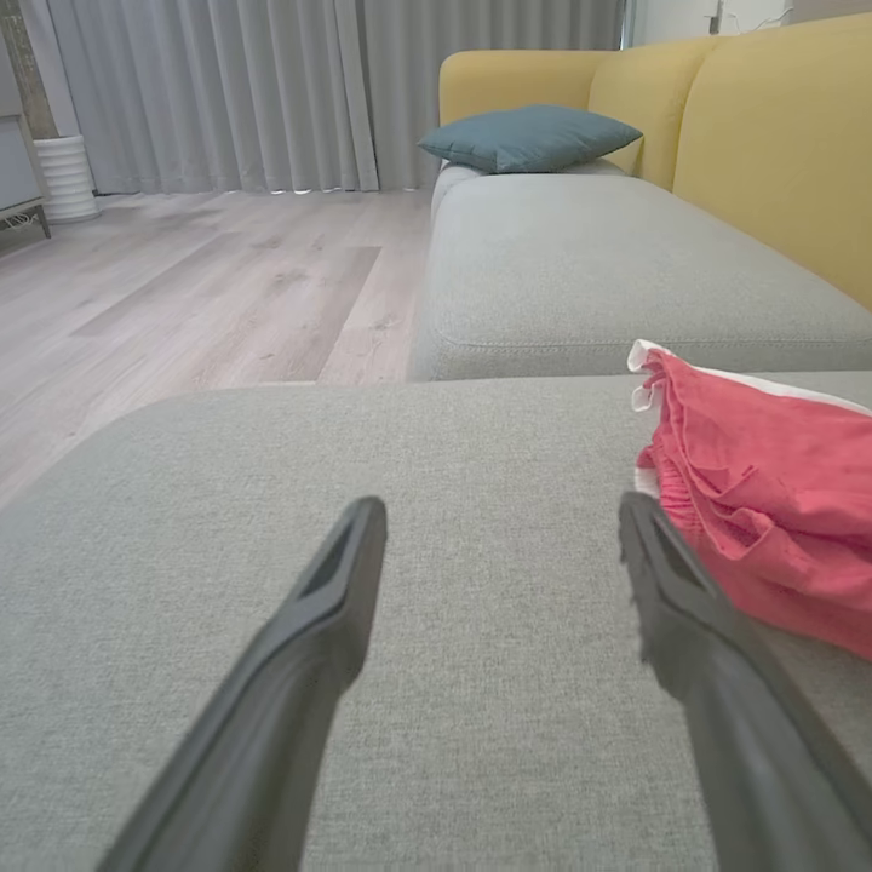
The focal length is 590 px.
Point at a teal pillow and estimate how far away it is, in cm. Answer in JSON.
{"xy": [539, 137], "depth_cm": 156.2}
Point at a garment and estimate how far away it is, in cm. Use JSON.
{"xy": [808, 504], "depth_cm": 20.0}
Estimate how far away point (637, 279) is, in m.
0.711
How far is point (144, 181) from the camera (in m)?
3.407
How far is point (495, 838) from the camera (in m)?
0.184
